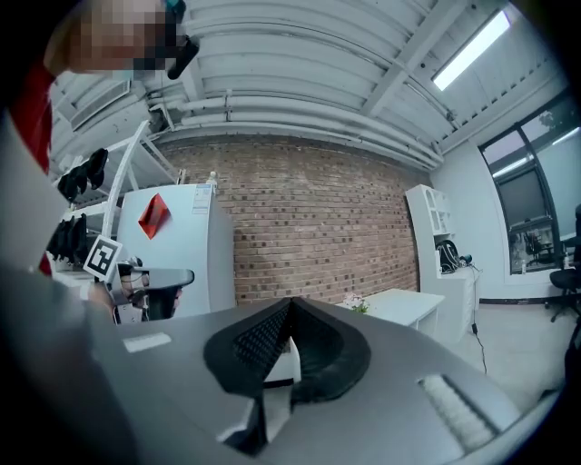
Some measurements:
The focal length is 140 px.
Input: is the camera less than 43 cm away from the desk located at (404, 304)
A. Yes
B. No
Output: B
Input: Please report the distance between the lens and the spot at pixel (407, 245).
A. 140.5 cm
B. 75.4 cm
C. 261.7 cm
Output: A
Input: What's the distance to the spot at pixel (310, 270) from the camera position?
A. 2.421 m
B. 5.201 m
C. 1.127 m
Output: C
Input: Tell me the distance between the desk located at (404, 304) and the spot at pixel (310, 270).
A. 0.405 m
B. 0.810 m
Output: B
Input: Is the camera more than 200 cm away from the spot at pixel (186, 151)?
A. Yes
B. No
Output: B
